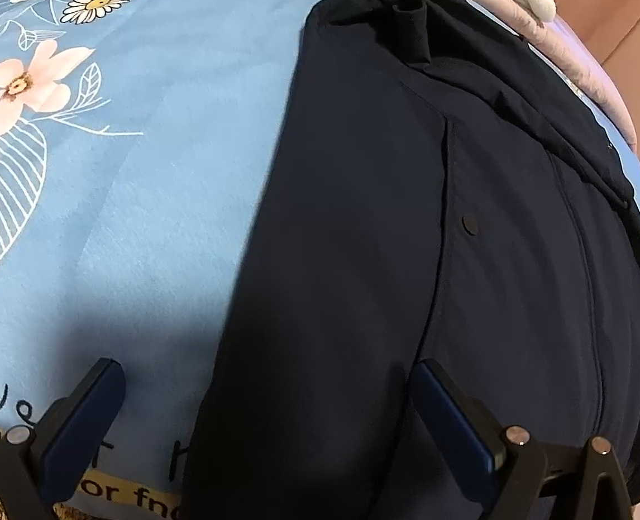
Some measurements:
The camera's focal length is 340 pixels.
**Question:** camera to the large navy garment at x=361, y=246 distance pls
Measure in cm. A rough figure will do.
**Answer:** 14 centimeters

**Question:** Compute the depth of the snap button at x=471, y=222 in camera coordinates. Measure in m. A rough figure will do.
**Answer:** 0.17 meters

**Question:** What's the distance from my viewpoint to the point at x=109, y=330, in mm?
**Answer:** 100 millimeters

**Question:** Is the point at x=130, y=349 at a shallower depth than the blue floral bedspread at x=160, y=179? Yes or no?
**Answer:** Yes

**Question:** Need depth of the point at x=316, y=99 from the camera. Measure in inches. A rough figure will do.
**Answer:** 7 inches

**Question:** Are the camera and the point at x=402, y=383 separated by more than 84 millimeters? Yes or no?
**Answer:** Yes

